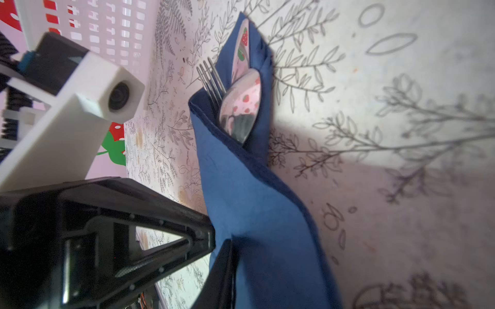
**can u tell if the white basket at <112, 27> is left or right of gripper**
Left.

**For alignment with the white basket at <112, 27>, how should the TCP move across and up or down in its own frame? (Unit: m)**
0.134 metres to the left / 0.114 metres up.

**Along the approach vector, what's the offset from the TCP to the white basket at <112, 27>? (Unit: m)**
0.154 metres.

